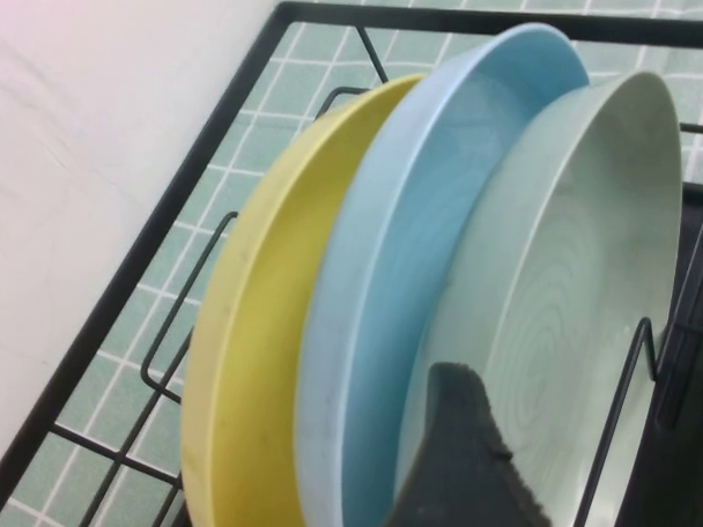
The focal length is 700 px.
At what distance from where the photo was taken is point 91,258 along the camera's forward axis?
0.461 m

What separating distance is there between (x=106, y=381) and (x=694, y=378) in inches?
13.19

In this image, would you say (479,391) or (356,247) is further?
(356,247)

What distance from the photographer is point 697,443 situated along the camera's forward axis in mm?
285

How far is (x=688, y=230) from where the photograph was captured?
12.96 inches

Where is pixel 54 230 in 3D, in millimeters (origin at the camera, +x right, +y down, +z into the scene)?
(-183, -20, 434)

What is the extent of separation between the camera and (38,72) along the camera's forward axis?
0.404 m

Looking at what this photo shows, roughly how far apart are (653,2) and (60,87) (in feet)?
1.147

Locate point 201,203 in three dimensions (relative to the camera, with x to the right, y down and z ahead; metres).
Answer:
(-0.106, -0.042, 0.496)

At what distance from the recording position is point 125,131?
0.466 metres

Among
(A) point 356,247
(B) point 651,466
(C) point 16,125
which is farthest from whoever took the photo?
(C) point 16,125

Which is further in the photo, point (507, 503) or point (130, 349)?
point (130, 349)

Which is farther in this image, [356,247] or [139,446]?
[139,446]

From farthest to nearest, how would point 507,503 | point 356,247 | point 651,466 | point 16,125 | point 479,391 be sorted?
point 16,125, point 651,466, point 356,247, point 479,391, point 507,503

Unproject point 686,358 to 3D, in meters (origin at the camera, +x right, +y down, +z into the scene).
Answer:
(0.142, 0.041, 0.303)

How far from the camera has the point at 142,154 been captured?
1.581 ft

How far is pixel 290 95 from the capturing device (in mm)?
511

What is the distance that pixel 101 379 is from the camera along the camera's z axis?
44.9cm

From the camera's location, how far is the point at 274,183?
18.2 centimetres

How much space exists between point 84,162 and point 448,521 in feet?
1.454

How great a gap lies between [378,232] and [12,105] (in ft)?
1.075

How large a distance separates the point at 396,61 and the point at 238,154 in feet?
0.421

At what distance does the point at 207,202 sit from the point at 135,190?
0.049 m
